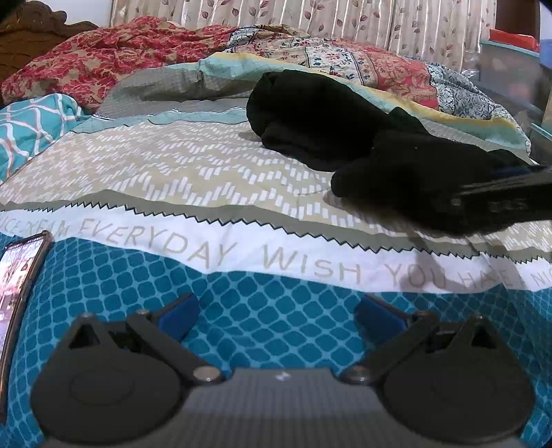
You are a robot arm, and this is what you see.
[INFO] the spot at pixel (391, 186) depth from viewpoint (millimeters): 172
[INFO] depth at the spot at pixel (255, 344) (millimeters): 103
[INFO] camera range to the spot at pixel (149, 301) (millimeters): 112
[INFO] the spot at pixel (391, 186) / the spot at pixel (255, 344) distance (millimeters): 141
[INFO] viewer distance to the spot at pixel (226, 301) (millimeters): 119
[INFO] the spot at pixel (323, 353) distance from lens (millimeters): 101
